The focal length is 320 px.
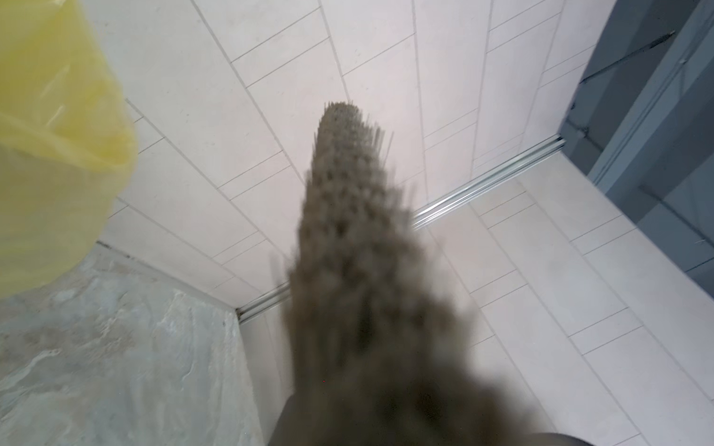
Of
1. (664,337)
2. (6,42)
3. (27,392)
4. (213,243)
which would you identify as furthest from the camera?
(664,337)

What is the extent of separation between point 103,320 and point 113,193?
0.359 m

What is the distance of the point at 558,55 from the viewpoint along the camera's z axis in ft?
2.215

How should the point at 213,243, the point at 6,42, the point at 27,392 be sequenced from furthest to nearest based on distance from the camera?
1. the point at 213,243
2. the point at 27,392
3. the point at 6,42

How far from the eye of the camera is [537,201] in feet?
2.802

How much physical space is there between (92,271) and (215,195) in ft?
0.688

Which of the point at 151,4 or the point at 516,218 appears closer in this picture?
the point at 151,4

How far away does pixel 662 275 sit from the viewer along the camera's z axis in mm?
739

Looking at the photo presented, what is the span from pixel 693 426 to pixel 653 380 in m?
0.079

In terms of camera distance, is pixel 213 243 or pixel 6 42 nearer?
pixel 6 42

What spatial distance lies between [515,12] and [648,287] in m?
0.604

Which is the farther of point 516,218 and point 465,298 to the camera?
point 516,218

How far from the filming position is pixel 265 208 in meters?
0.622

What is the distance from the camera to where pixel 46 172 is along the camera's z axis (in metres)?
0.126

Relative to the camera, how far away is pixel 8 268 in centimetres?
13.9

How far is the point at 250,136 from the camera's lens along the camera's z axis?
489 millimetres

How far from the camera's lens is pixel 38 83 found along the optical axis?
0.606ft

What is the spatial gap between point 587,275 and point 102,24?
94.8 centimetres

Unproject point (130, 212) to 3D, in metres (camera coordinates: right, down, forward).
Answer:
(-0.373, -0.016, 0.485)

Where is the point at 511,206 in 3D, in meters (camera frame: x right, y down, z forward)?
(0.391, -0.036, 0.858)

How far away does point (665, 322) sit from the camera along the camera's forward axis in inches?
27.57

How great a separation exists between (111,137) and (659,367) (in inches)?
36.72

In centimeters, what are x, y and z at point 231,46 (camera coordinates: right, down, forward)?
(-15.8, -20.4, 38.4)
